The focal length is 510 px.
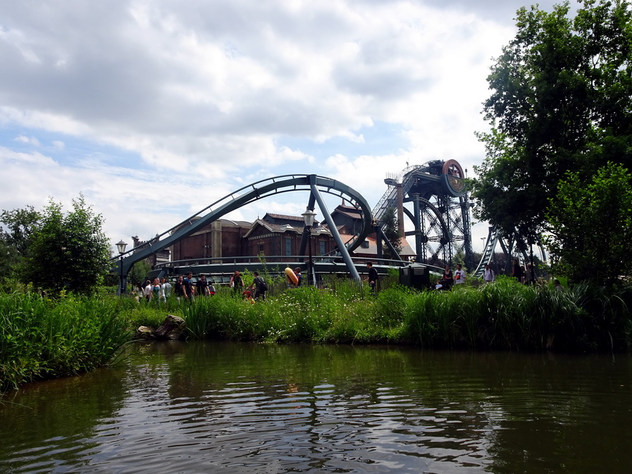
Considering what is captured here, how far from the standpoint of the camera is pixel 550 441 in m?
4.09

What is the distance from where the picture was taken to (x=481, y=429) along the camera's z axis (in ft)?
14.8

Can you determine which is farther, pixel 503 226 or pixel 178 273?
pixel 178 273

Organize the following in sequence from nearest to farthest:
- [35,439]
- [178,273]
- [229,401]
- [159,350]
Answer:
1. [35,439]
2. [229,401]
3. [159,350]
4. [178,273]

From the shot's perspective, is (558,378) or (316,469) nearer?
(316,469)

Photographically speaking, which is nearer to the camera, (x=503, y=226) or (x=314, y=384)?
(x=314, y=384)

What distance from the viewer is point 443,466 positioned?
3.60 meters

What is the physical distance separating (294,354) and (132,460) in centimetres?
714

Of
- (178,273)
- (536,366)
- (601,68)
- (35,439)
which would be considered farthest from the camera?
(178,273)

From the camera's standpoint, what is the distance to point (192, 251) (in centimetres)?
5517

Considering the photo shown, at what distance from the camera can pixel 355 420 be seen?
16.2 feet

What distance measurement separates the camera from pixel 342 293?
1545 centimetres

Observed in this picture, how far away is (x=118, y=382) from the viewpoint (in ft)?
25.8

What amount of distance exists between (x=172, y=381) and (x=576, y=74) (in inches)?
728

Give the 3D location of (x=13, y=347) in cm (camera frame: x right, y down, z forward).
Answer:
(-430, 157, 726)

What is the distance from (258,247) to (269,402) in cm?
4572

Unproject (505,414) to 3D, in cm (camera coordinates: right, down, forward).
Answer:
(189, 176, 503)

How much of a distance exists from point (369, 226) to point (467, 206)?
27.9 metres

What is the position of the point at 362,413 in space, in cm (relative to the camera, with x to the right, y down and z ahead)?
(48, 182, 522)

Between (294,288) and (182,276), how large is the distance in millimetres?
6231

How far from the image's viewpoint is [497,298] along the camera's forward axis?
11.1 metres

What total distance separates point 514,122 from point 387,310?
521 inches

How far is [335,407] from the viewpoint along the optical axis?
557 centimetres
